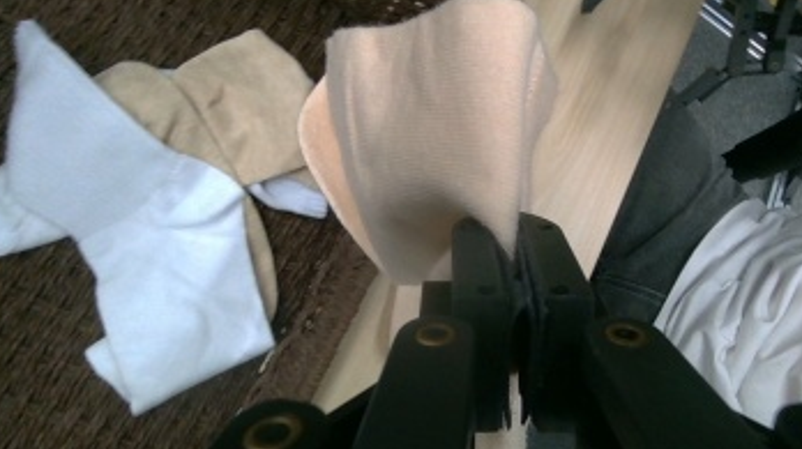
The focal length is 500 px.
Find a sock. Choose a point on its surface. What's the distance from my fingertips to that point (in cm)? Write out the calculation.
Where the fingertips would meet: pixel (496, 256), depth ≈ 11.4 cm
Sock: pixel (144, 203), depth ≈ 27.2 cm
Forward = object depth - fingertip depth = 27.2 - 11.4 = 15.8 cm
Right of the fingertips ≈ -17.9 cm
Down from the fingertips ≈ -1.8 cm
Distance = √(forward² + right² + down²) = √(15.8² + (-17.9)² + (-1.8)²) = 23.9 cm
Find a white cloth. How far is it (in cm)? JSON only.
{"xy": [800, 316], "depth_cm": 40.6}
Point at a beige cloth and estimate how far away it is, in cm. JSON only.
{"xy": [425, 113], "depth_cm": 11.8}
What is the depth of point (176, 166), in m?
0.272
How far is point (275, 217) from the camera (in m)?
0.308
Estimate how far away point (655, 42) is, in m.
0.426
